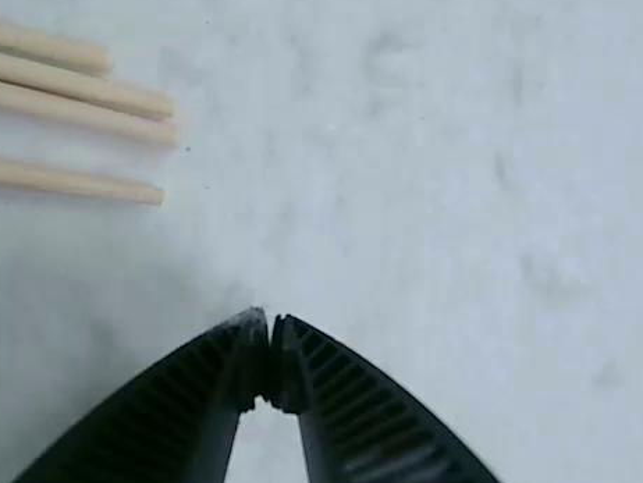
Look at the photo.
Distance of the loose chopsticks located at (13, 77) from the lens? Answer in a sentence. Answer: The loose chopsticks located at (13, 77) appears at a camera distance of 13.3 cm.
point (304, 174) or point (561, 298) nearer to camera
Answer in a sentence. Answer: Between point (304, 174) and point (561, 298), the one more in the foreground is point (304, 174).
Which one's nearer, point (444, 2) or point (132, 372)? Answer in a sentence. Answer: Of point (444, 2) and point (132, 372), the lower depth value goes to point (132, 372).
If I'm looking through this camera, how far away is point (3, 401)? Answer in a sentence. Answer: Looking through the camera, point (3, 401) is about 12.8 cm away.
